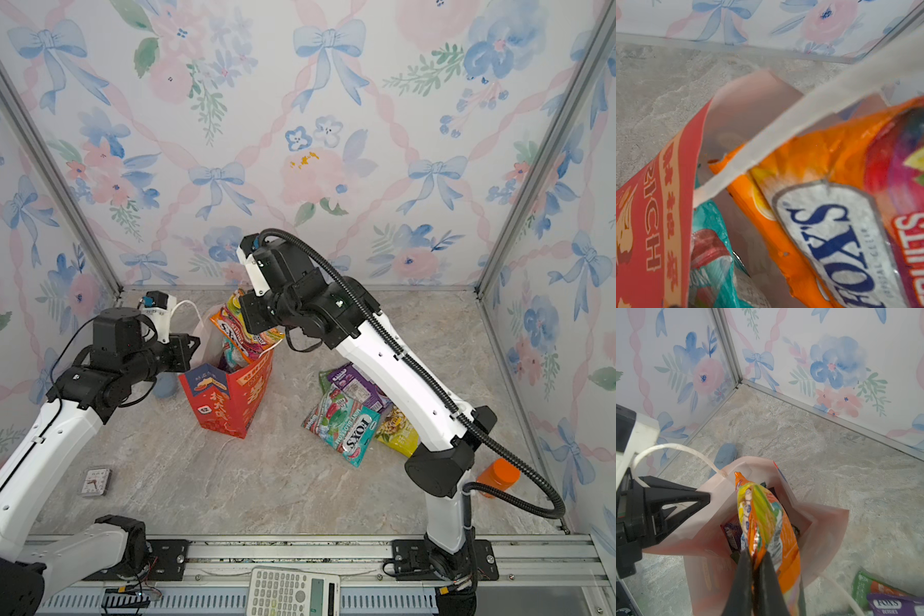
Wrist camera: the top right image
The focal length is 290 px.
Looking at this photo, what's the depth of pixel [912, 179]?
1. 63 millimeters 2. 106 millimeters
2.
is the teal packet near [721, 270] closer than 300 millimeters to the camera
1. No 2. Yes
2.
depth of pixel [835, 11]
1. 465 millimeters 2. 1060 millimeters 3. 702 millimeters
3.
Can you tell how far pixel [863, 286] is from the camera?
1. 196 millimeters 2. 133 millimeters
2.
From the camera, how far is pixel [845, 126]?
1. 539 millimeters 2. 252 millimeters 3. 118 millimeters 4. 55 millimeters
3.
